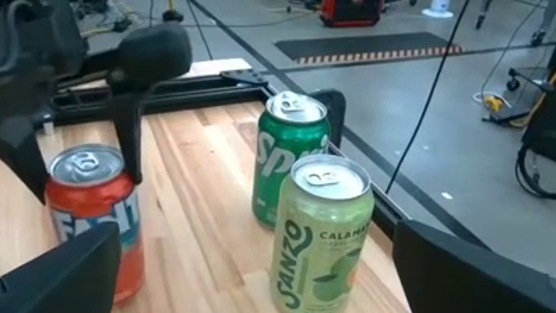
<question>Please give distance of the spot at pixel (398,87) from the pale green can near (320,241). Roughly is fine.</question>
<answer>108 inches</answer>
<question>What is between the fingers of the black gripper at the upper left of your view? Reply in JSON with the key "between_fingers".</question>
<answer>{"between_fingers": "orange-red soda can"}</answer>
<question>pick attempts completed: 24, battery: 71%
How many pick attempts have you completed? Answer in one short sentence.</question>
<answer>I have completed 24 pick attempts.</answer>
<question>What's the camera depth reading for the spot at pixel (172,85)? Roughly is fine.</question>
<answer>27 inches</answer>
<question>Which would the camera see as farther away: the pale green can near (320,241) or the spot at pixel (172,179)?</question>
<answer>The spot at pixel (172,179)</answer>
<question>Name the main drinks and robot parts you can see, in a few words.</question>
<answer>Orange-red can, green Sprite can, pale green Sanzo can, black grippers</answer>
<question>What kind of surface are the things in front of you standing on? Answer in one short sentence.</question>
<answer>They are standing on a light wooden tabletop.</answer>
